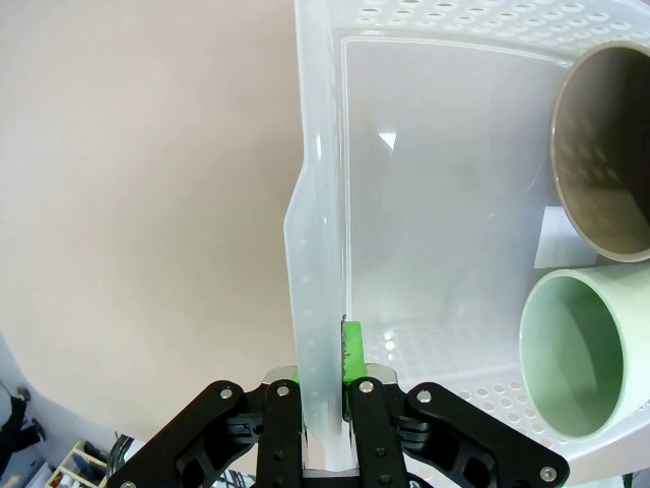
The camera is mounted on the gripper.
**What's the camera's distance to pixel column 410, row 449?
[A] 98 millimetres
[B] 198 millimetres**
A

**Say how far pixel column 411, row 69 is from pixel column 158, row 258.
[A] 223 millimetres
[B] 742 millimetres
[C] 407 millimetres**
A

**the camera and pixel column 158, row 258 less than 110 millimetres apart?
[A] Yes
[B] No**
B

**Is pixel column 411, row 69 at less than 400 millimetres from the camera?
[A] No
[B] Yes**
B

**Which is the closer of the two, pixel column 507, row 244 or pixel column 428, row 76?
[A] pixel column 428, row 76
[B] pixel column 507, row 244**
A

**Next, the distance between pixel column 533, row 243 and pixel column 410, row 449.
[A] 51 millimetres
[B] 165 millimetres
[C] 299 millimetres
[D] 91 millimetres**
B

